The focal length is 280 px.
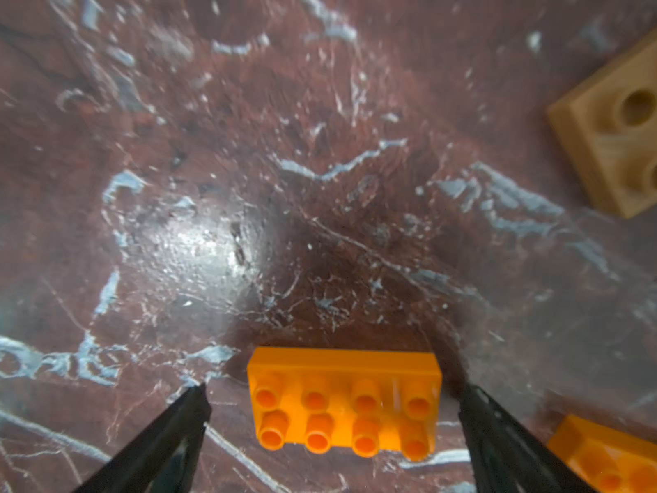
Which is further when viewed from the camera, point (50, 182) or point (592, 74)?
point (50, 182)

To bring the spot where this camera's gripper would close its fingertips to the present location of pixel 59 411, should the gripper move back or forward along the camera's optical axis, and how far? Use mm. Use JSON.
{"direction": "forward", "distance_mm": 30}

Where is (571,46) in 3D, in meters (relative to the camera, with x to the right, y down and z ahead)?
(0.060, -0.046, 0.066)

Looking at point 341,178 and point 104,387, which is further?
point 104,387

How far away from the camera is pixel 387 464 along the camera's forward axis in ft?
0.37

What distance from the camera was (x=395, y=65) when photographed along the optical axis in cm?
7.2

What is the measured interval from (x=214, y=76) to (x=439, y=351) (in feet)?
0.35

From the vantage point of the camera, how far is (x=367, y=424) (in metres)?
0.09

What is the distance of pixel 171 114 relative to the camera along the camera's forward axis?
8.2 cm

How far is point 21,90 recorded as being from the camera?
0.09 meters

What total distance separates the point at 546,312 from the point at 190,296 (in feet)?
0.39

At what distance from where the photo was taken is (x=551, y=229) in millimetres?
80

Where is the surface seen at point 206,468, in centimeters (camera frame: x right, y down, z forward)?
(-5.5, 9.3, 12.7)

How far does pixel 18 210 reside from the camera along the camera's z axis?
97 millimetres

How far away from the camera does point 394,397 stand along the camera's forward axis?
90 mm

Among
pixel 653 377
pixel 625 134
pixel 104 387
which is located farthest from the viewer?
pixel 104 387

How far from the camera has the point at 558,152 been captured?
0.07m

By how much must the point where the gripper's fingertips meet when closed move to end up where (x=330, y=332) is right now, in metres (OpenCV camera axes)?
(-0.001, -0.021, 0.002)

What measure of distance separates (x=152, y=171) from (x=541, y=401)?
150 millimetres

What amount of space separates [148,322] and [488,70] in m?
0.13

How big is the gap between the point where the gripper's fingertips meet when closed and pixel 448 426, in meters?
0.05

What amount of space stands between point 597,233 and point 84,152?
0.16 m

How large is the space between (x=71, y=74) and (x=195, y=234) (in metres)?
0.06

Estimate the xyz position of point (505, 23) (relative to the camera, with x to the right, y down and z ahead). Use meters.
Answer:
(0.044, -0.051, 0.067)

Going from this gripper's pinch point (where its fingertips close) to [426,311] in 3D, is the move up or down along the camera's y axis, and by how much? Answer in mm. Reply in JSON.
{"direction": "up", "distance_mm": 29}

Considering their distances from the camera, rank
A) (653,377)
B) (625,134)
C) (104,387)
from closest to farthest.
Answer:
(625,134) < (653,377) < (104,387)
